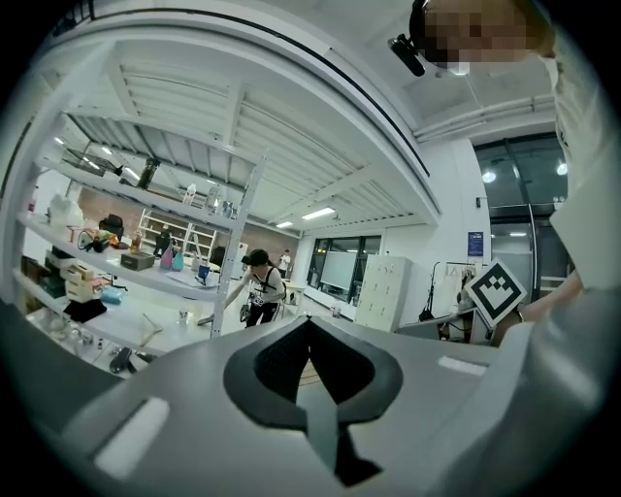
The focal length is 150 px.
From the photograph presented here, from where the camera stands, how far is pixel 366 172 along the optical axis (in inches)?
78.99

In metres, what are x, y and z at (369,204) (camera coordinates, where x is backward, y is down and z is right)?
(-3.162, -0.963, 1.336)

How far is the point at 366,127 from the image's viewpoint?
1221 mm

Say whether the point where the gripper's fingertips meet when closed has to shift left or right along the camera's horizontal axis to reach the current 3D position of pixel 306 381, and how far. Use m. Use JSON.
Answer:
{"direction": "left", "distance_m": 0.054}

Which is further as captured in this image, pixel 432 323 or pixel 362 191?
pixel 362 191

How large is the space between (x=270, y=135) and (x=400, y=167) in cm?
180.6

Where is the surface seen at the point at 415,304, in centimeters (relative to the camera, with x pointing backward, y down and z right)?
(-257.2, 121.4, 219.3)

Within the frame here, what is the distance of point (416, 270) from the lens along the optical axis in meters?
2.762

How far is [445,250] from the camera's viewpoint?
233.2 cm

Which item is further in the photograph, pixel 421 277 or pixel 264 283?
pixel 421 277

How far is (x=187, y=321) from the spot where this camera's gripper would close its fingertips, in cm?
135.7

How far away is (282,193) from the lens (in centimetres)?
355.9

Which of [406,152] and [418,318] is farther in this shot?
[418,318]

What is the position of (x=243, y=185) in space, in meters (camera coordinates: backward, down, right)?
(-1.253, -0.569, -0.636)

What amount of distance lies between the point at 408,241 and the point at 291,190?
117.56 inches

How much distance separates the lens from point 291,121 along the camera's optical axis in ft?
4.906

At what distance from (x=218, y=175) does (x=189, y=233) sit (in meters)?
4.962

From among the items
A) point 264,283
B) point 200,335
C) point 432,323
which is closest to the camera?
point 432,323

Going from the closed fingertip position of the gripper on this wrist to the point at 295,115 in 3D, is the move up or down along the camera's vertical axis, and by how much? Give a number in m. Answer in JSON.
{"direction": "up", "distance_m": 1.609}

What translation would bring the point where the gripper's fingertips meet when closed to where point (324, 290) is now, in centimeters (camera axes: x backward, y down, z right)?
(-522.5, 160.8, 50.7)

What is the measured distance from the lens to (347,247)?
4977 mm

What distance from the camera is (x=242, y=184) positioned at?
1.232 m

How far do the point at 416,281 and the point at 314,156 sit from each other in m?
3.130

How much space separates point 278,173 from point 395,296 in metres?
3.362

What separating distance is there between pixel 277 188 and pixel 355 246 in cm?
301.1

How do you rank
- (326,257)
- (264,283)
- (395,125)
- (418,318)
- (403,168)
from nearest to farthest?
(264,283) < (403,168) < (395,125) < (418,318) < (326,257)

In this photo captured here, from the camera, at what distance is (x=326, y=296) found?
4.962 meters
